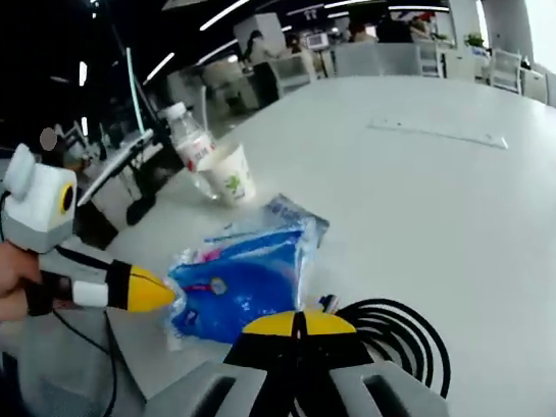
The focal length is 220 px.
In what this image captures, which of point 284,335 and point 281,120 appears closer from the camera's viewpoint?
point 284,335

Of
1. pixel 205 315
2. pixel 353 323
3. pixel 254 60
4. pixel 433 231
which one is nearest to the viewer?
pixel 353 323

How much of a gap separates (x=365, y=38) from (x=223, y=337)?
8.760 feet

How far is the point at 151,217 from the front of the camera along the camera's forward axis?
0.426 m

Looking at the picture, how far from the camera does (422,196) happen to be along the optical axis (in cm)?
22.0

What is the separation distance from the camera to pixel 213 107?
4084mm

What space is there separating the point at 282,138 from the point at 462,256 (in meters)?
0.425

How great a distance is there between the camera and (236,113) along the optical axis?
13.315 feet

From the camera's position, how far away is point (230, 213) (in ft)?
1.069

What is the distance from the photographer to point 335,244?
21.9 cm

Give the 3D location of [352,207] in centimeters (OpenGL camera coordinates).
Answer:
(8.9, 0.2, -24.9)

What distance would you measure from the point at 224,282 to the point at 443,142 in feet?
1.276

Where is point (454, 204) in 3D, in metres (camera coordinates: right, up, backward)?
(0.206, 0.006, -0.192)

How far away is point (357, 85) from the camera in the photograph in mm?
684

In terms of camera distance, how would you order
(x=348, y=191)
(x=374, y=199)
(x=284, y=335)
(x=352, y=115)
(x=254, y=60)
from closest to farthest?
(x=284, y=335)
(x=374, y=199)
(x=348, y=191)
(x=352, y=115)
(x=254, y=60)

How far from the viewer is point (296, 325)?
0.291 ft

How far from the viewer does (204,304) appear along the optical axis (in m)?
0.166

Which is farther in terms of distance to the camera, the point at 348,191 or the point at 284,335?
the point at 348,191

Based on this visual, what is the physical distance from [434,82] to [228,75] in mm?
4309

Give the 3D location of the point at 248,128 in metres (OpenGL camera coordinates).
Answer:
(-0.092, 0.242, -0.626)

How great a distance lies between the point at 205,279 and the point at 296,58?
2637mm

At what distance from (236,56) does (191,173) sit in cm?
451.6

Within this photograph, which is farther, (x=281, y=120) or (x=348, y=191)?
(x=281, y=120)
